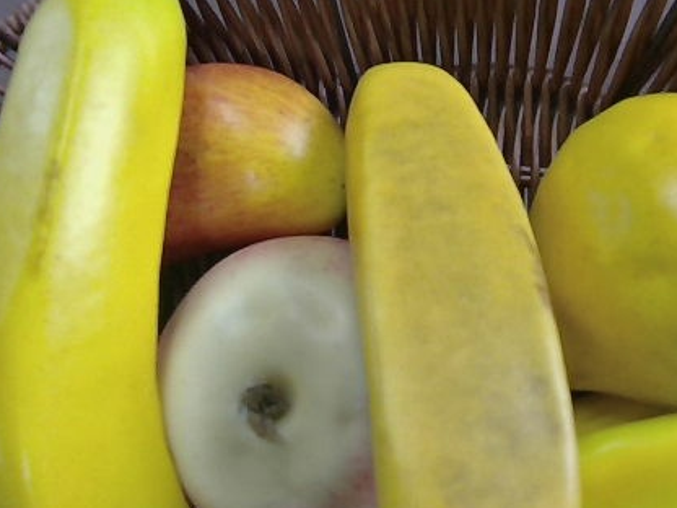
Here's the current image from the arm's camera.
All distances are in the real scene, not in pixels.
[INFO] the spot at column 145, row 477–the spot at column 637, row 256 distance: 117 mm
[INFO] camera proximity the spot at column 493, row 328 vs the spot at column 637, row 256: the spot at column 493, row 328
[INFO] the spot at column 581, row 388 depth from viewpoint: 180 mm
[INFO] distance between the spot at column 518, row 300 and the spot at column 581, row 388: 63 mm
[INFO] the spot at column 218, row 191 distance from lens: 202 mm
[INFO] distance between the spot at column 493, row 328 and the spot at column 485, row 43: 126 mm
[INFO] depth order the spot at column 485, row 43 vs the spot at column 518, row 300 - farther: the spot at column 485, row 43
